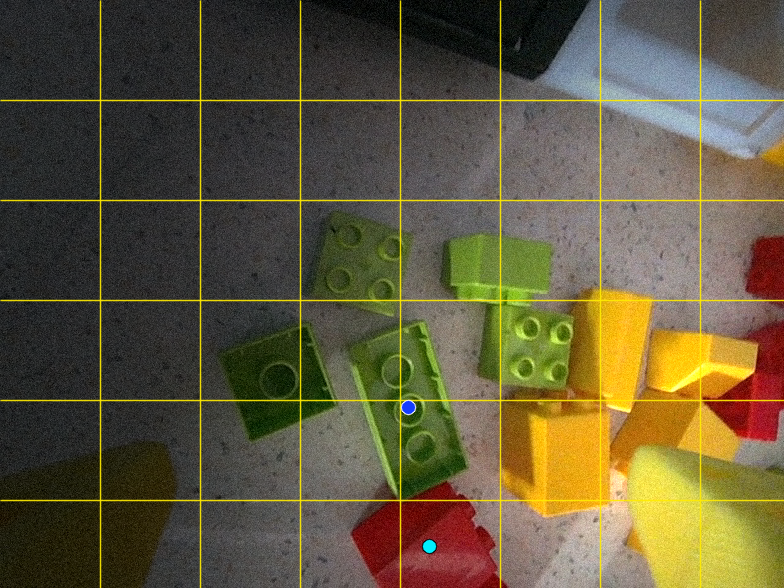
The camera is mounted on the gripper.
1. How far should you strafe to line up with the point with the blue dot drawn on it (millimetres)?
4 millimetres right
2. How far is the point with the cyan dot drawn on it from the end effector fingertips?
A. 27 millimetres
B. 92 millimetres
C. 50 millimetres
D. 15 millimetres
B. 92 millimetres
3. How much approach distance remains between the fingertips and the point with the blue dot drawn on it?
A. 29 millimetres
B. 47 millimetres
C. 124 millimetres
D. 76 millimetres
D. 76 millimetres
